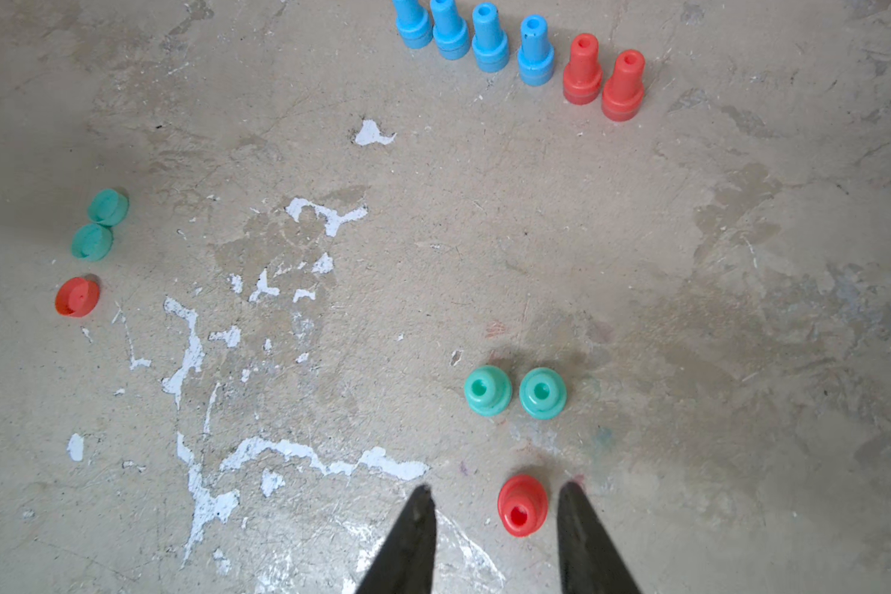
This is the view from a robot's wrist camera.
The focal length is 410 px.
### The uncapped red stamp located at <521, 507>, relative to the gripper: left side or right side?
For the uncapped red stamp located at <521, 507>, it's right.

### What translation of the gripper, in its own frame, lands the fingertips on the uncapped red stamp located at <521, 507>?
In the end effector's own frame, reaching the uncapped red stamp located at <521, 507> takes a move of 0.012 m to the right, 0.087 m down and 0.063 m forward.

